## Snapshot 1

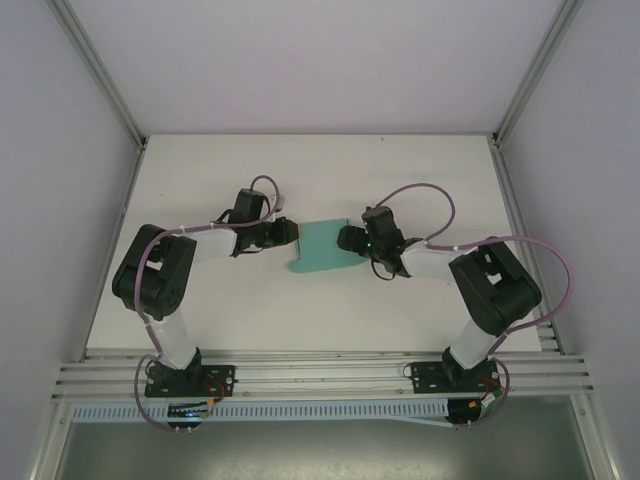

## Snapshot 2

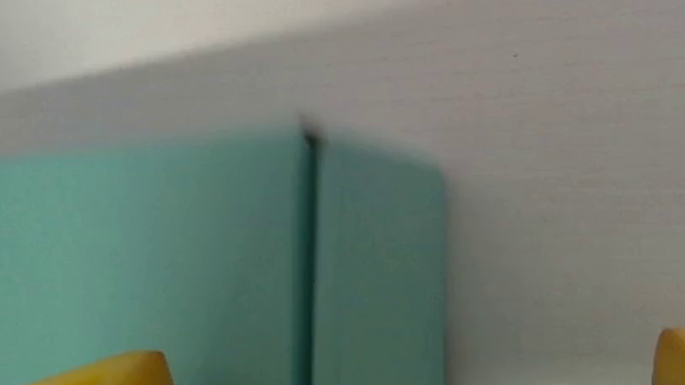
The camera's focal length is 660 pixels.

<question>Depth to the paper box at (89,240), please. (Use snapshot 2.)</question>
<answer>about 0.114 metres</answer>
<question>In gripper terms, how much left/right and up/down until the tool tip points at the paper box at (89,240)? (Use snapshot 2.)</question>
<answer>left 0.054 metres, up 0.004 metres</answer>
